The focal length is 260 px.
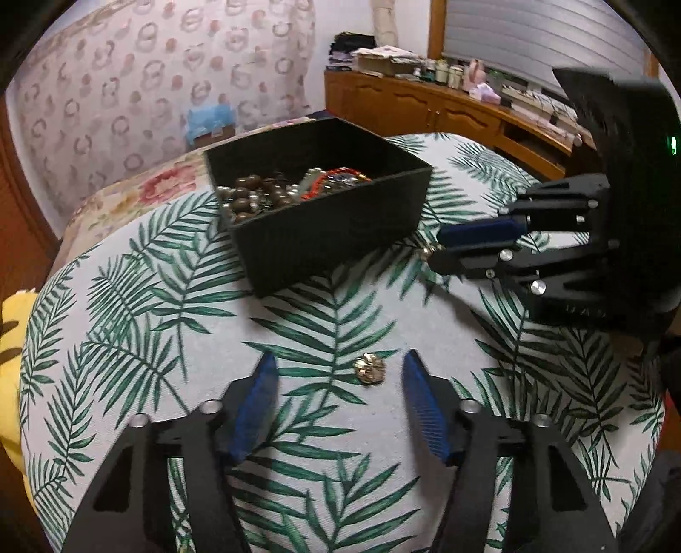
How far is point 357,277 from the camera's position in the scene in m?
0.17

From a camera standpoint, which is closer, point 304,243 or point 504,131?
point 304,243

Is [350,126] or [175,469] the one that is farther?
[350,126]

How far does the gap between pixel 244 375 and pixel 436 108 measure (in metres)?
1.51

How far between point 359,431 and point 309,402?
28mm

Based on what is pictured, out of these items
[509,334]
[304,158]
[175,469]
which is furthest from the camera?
[304,158]

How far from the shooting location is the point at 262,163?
205 millimetres

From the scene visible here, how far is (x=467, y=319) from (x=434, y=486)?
9.8 cm

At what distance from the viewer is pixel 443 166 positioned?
0.881ft

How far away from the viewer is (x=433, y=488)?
0.09m

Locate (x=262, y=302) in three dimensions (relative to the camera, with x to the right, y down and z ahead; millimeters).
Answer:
(-47, 8, 153)

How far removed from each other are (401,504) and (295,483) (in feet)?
0.16

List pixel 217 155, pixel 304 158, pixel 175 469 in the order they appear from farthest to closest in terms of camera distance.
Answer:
pixel 304 158, pixel 217 155, pixel 175 469

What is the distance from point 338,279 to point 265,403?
0.296 ft

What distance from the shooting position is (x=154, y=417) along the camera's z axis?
10.4cm

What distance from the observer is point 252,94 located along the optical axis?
1.45 meters

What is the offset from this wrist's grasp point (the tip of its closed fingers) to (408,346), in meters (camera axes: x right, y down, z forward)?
(0.037, -0.004, 0.006)

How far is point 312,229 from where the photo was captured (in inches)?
5.26

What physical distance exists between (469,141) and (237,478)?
0.49 meters

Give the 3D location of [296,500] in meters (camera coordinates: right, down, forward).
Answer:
(-0.020, 0.094, 0.088)

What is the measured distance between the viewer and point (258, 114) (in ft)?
5.21

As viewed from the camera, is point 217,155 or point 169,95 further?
point 169,95

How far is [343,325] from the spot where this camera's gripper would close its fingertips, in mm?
20

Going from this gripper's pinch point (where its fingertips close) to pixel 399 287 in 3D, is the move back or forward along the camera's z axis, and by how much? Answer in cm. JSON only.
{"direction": "forward", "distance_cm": 3.0}

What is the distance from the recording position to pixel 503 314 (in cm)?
14.8

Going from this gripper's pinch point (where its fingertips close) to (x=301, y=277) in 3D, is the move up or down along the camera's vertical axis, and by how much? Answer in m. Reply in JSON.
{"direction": "up", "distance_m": 0.042}

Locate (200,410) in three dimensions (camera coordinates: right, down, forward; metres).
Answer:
(-0.045, 0.039, 0.070)
